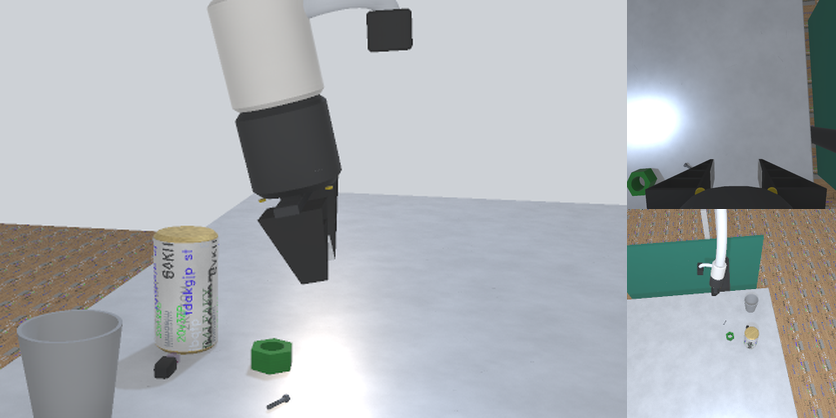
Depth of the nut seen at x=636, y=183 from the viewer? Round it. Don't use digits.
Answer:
Thirty centimetres
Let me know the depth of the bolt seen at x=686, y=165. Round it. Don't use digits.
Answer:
Twenty-nine centimetres
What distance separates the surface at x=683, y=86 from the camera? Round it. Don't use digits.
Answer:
Thirty-one centimetres
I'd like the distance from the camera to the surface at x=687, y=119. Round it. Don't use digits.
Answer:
Thirty centimetres
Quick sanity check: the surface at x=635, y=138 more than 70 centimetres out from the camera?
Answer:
No
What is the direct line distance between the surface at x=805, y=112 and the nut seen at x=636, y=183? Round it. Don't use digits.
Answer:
Thirty-two centimetres
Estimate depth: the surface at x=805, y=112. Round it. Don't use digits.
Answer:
Twenty-eight centimetres
